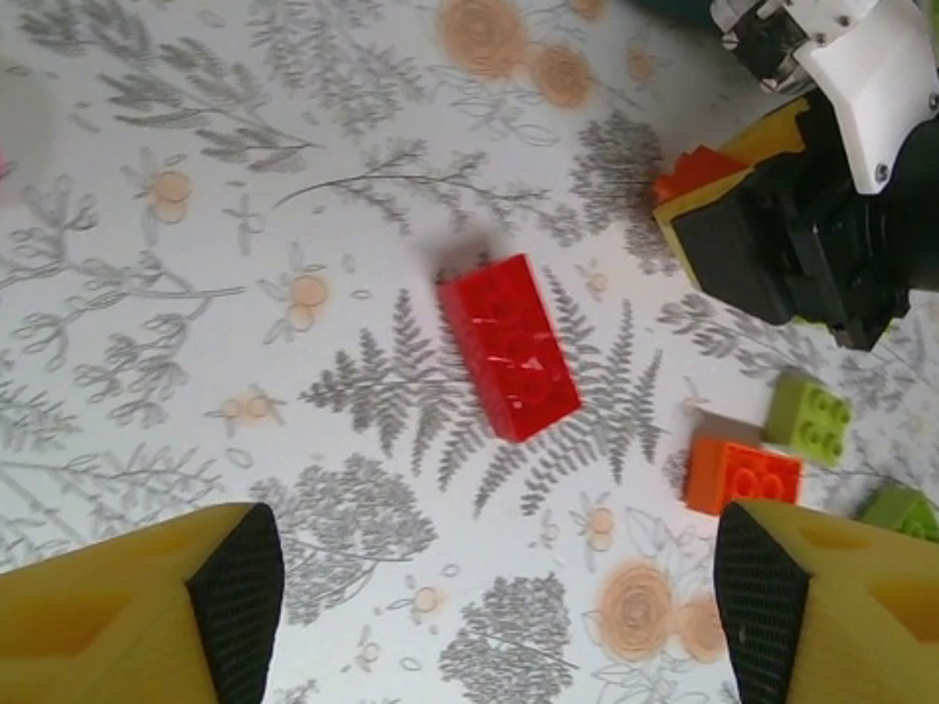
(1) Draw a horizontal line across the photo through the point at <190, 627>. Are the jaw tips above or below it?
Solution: Above
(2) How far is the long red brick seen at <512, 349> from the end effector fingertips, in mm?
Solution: 192
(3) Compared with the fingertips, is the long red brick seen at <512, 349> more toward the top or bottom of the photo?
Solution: Top
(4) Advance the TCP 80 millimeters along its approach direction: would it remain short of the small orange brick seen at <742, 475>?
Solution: Yes
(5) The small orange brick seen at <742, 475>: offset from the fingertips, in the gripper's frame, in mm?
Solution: right: 109 / down: 159 / forward: 188
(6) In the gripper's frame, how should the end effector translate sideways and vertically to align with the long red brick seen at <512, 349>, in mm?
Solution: right: 8 / down: 84
